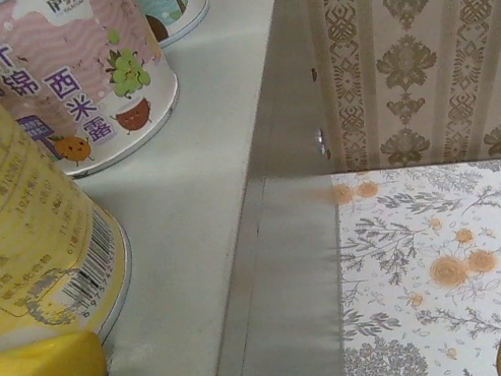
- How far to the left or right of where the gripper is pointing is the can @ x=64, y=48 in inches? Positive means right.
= -2.8
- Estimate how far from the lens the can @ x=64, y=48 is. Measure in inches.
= 4.6
